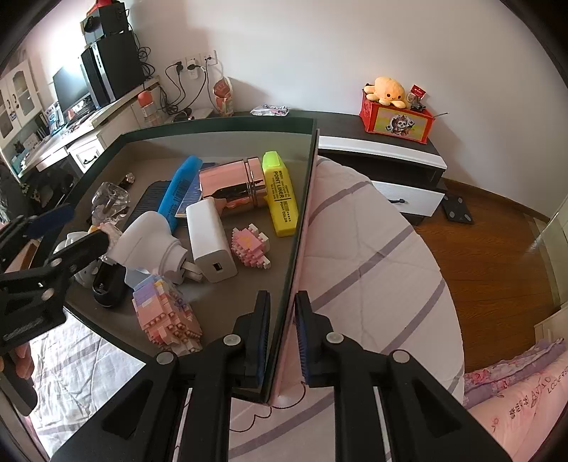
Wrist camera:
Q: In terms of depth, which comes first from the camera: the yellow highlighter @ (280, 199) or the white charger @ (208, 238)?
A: The white charger.
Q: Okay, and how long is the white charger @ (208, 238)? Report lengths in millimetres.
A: About 61 millimetres.
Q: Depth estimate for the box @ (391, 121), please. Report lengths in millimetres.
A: About 774 millimetres.
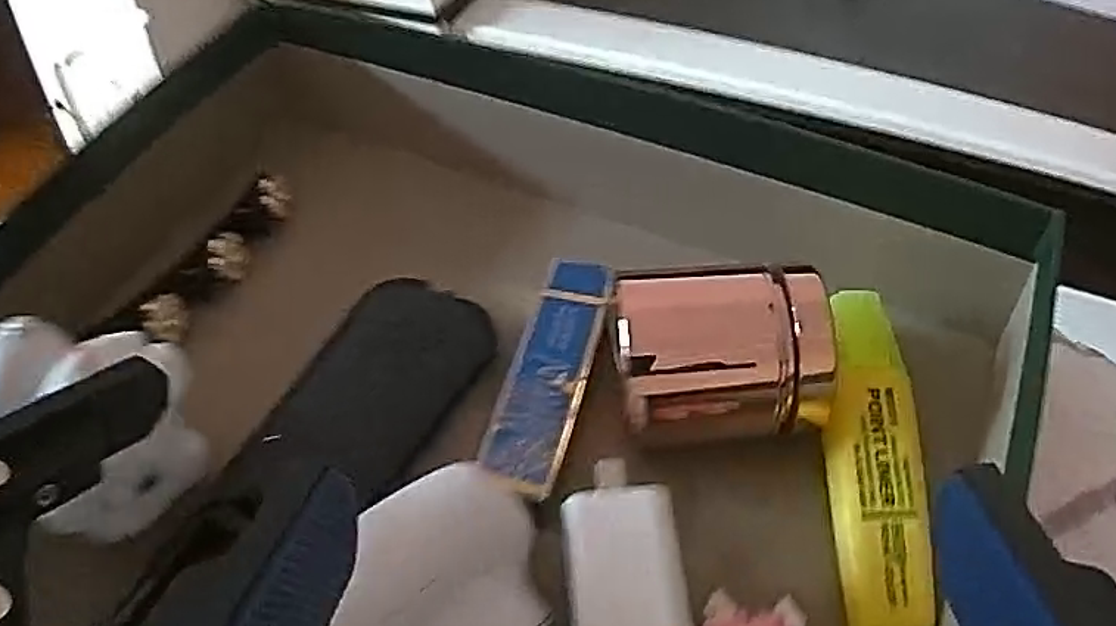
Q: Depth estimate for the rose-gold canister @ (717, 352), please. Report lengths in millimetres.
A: About 218 millimetres.
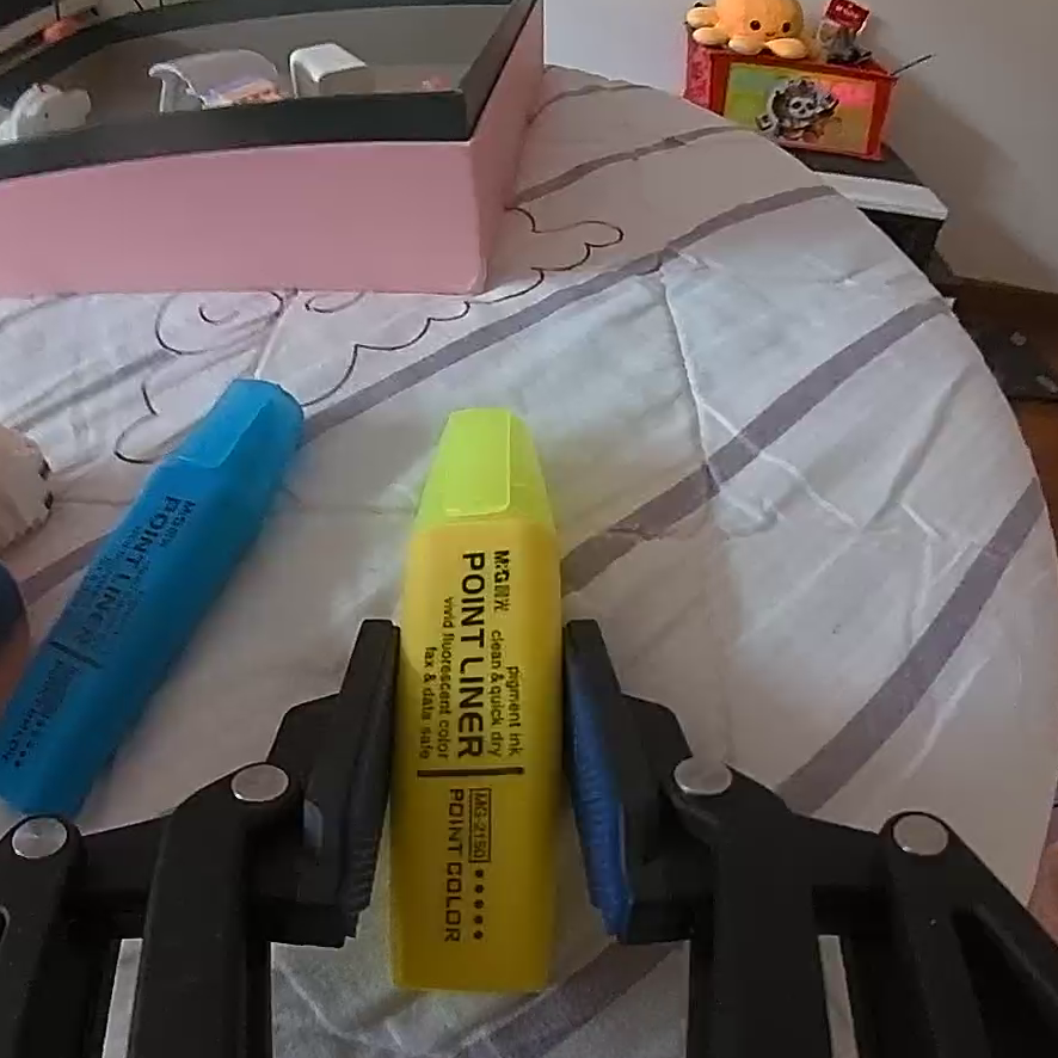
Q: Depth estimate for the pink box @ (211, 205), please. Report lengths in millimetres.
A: About 197 millimetres.
